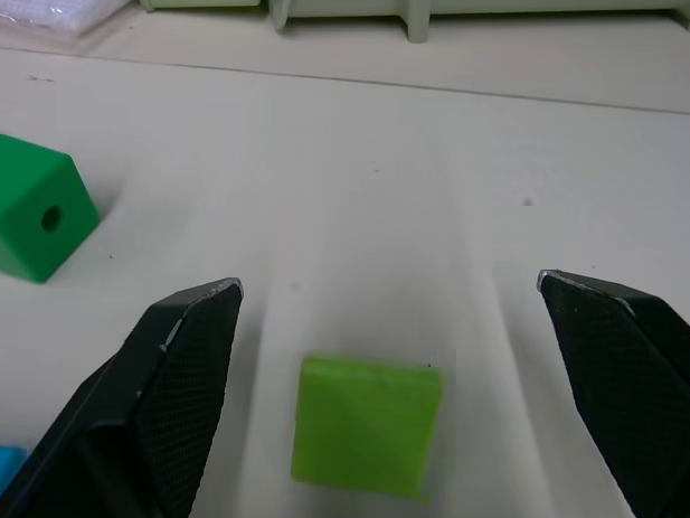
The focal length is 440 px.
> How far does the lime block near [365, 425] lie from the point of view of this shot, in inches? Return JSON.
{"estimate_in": 3.7}
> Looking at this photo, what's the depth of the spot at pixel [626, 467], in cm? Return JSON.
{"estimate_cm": 7.2}
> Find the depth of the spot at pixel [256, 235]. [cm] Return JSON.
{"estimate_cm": 13.8}
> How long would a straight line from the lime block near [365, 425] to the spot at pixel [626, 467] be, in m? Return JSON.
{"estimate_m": 0.047}
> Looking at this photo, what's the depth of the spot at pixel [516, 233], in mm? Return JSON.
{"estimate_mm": 147}
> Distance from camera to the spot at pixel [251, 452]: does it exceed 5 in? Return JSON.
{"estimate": false}
